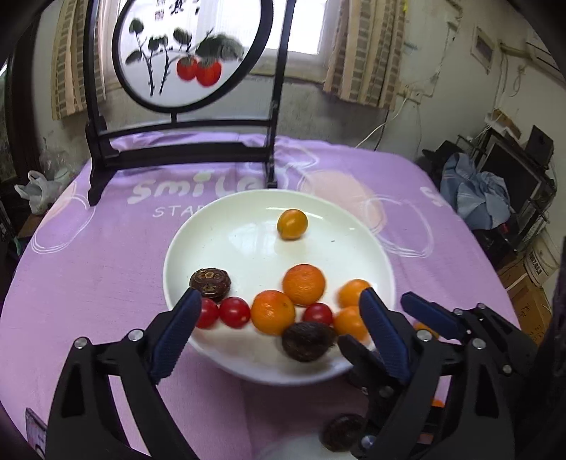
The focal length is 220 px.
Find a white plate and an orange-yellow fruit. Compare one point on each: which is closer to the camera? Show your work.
White plate: at (232, 235), depth ≈ 27.9 cm
Orange-yellow fruit: at (303, 281), depth ≈ 20.4 cm
Comparison: 20.4 < 27.9
Closer to the camera: orange-yellow fruit
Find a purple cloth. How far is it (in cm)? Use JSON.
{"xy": [120, 254], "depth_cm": 23.1}
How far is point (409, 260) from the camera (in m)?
0.282
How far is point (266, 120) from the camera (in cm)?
32.2
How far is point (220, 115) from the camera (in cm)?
85.7
